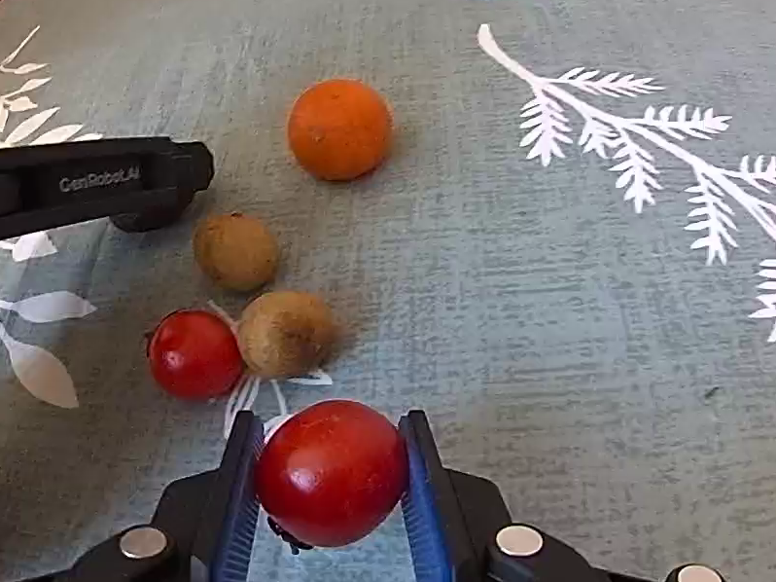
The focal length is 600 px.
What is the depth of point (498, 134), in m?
0.226
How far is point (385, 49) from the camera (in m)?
0.282
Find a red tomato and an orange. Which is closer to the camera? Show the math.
Red tomato: at (332, 473), depth ≈ 10.2 cm
Orange: at (338, 128), depth ≈ 21.2 cm
Compare the depths: 10.2 < 21.2
Answer: red tomato
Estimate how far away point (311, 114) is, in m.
0.215
